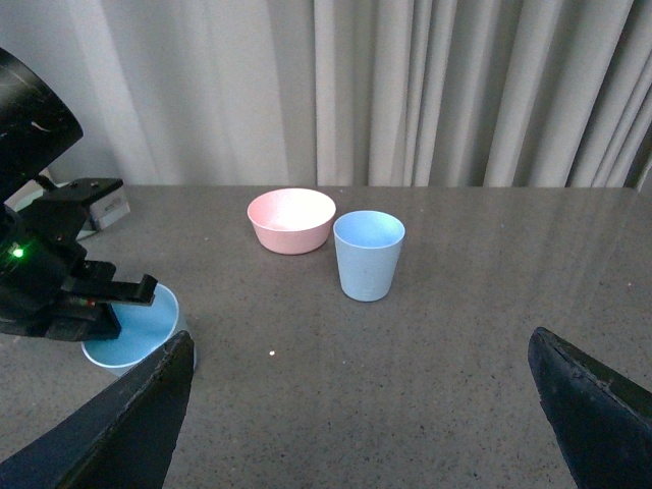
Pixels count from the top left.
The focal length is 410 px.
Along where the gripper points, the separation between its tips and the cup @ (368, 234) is 35cm.
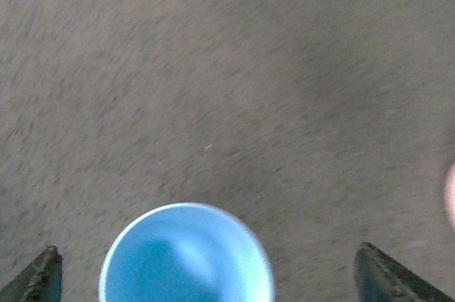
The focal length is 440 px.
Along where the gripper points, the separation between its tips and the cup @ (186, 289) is 11cm.
